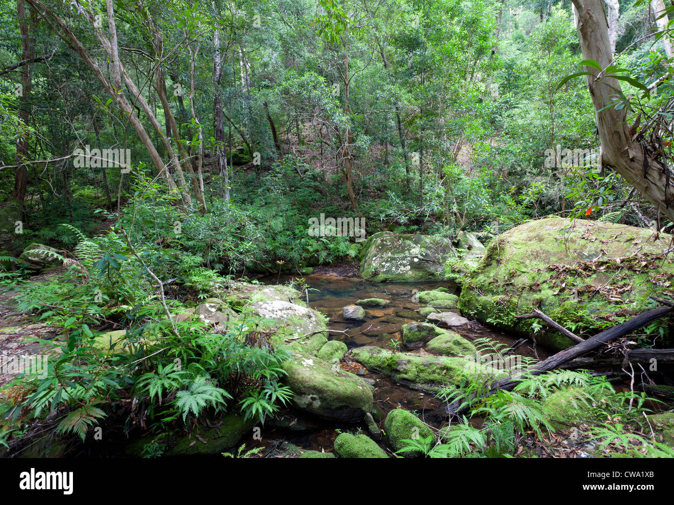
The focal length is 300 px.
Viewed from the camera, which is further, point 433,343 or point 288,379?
point 433,343

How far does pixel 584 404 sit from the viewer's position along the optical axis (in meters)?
2.95

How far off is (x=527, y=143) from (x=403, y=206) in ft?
16.2

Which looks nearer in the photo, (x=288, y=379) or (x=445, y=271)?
(x=288, y=379)

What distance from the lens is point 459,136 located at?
1162 cm

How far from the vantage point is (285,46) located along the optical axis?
1257cm

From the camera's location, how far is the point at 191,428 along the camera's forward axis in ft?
9.41

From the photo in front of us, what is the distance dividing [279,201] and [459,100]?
794 centimetres

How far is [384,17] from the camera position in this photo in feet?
37.8

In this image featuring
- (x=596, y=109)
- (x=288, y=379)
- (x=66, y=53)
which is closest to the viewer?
(x=596, y=109)

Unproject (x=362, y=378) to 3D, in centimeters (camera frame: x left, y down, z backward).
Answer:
(-38, 185, -440)

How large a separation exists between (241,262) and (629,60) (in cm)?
1393

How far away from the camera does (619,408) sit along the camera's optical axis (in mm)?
2879

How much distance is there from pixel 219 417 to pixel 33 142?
12.8m

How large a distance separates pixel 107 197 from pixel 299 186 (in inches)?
316

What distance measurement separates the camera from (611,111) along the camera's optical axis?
84.7 inches

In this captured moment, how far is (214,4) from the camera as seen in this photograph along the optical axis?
8888 millimetres

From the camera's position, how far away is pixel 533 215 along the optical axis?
1181cm

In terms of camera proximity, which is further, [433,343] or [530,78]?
[530,78]

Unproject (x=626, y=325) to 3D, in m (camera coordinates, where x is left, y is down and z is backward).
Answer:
(-3.55, 0.90, -3.67)

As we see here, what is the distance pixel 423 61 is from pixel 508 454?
515 inches

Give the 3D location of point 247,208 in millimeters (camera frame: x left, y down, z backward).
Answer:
(3422, -1678, -11387)

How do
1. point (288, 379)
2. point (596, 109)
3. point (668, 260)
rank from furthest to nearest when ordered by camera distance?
point (668, 260)
point (288, 379)
point (596, 109)
